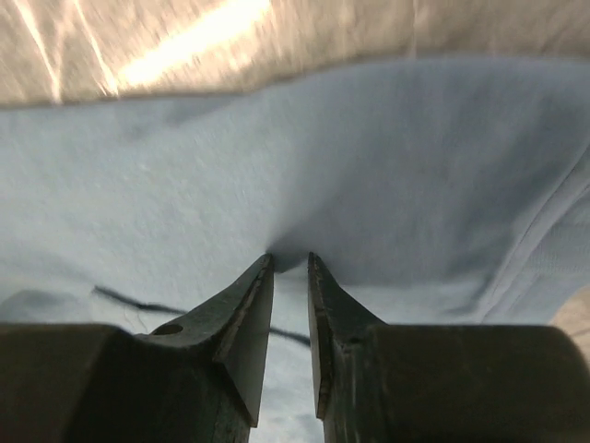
the spot at (479, 187) camera depth:
12 centimetres
the spot at (295, 227) depth estimate:
14 centimetres
distance camera to the spot at (138, 104):
12 centimetres
the spot at (265, 38) → the spot at (56, 67) length:
7 centimetres
camera depth of the spot at (367, 216):
13 centimetres
camera-to-spot at (260, 17) distance:
10 centimetres
the spot at (265, 38) camera distance:
11 centimetres
estimated 3D distance, the spot at (295, 227) to the spot at (138, 104):
7 centimetres
